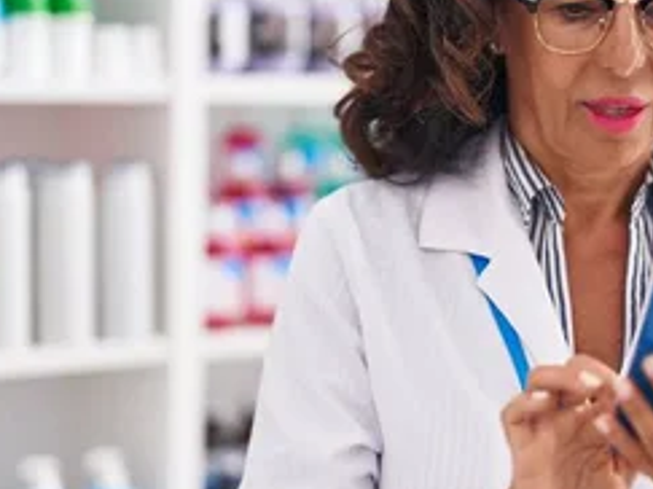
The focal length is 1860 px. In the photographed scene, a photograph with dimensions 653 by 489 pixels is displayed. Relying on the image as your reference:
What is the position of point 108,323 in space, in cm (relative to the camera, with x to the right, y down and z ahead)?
(-33, 12, 290)

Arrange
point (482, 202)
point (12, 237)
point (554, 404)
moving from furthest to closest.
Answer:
point (12, 237), point (482, 202), point (554, 404)

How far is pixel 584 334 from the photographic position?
4.94 feet

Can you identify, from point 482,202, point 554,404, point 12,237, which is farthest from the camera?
point 12,237

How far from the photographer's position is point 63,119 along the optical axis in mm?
3094

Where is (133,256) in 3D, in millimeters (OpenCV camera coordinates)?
(-294, 19, 2873)

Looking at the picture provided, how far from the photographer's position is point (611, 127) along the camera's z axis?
1.41m

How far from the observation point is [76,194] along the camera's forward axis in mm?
2813

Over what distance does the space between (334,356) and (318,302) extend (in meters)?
0.05

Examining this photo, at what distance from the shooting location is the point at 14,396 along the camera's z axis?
3095mm

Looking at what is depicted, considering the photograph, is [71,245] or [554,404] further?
[71,245]

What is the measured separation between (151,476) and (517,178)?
156cm

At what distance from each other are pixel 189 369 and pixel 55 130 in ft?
1.55

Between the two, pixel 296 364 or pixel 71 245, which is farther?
pixel 71 245

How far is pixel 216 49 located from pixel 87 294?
446mm

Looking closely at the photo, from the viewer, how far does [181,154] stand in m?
2.89

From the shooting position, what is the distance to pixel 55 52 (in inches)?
110

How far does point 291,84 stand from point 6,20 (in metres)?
0.49

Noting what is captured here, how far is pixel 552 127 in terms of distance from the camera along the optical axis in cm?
146

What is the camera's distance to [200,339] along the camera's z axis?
294 centimetres

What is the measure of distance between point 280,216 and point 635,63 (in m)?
1.71

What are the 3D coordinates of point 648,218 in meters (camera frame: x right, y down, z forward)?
(0.27, -0.02, 1.54)

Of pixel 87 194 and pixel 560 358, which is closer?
pixel 560 358
